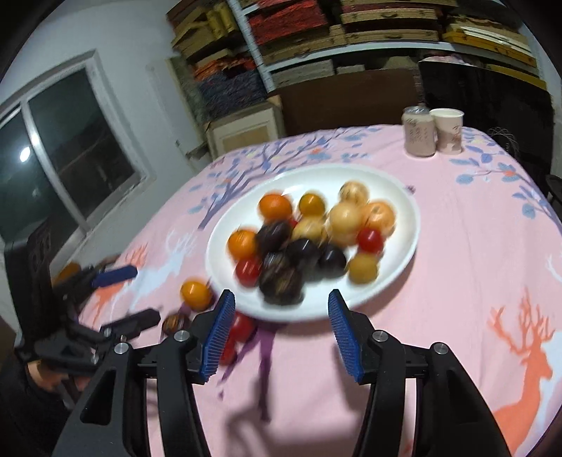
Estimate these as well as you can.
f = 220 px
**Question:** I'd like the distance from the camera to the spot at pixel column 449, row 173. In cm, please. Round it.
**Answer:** ~27cm

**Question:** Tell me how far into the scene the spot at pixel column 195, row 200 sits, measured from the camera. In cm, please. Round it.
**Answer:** ~49cm

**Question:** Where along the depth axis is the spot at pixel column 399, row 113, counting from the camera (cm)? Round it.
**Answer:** ~94cm

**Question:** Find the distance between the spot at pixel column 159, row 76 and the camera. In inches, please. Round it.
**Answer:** ~41in

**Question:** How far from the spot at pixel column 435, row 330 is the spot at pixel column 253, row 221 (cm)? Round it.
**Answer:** ~28cm

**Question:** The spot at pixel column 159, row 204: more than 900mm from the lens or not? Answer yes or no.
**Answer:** Yes

